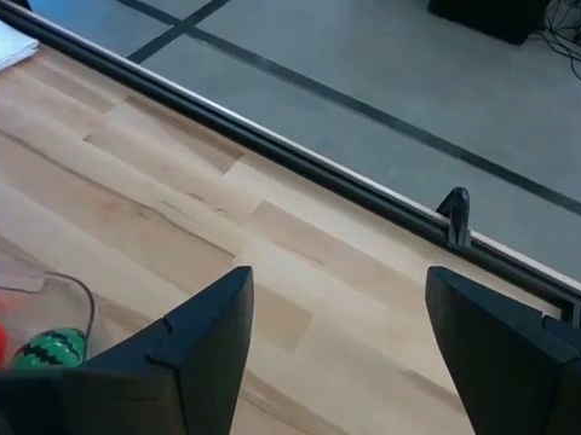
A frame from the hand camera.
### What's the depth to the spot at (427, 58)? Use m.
2.099 m from the camera.

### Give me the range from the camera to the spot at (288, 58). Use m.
Around 1.978 m.

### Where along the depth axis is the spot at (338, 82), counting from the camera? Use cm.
Maybe 191.5 cm.

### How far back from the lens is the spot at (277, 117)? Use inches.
68.3 in.

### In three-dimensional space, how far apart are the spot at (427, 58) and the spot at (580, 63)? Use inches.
Best guess: 39.0 in.

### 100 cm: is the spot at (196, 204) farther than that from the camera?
No.

